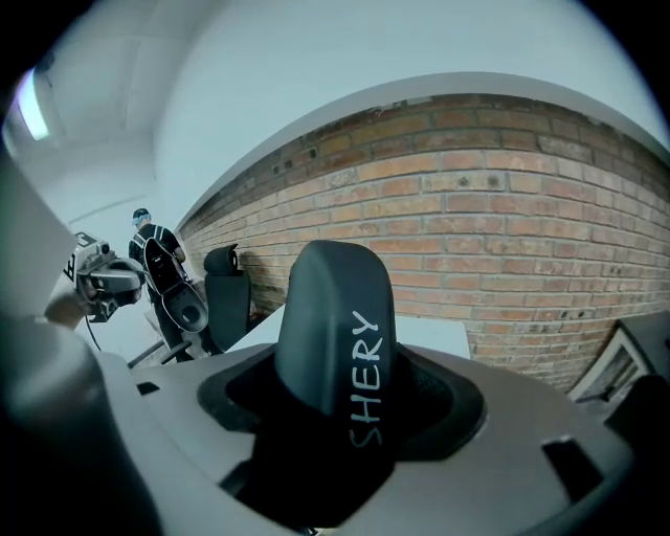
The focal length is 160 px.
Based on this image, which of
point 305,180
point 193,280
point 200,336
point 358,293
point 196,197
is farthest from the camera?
point 193,280

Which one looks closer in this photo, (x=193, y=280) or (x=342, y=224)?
(x=342, y=224)

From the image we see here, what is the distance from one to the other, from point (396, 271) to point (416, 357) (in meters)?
0.473

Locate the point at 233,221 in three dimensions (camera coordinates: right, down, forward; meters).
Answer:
(-0.643, -0.301, 0.880)

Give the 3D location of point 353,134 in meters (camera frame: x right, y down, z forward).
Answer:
(0.054, -0.418, 0.404)

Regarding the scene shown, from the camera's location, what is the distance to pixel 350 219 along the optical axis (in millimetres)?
531

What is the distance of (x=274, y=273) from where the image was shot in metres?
0.860

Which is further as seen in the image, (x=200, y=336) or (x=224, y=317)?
(x=200, y=336)

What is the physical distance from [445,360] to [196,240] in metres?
2.123

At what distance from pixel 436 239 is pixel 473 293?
0.225 meters

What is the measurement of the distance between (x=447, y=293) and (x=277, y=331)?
65.8cm

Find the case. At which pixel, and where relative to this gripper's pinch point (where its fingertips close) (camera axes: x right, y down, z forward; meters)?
(337, 314), offset (0.008, -0.028, -0.023)

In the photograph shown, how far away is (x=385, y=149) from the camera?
0.385 meters

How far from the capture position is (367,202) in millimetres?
479

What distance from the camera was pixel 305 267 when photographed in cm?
10.3

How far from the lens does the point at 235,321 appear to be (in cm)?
76.6

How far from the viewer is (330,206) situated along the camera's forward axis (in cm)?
54.7

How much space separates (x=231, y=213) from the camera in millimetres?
861
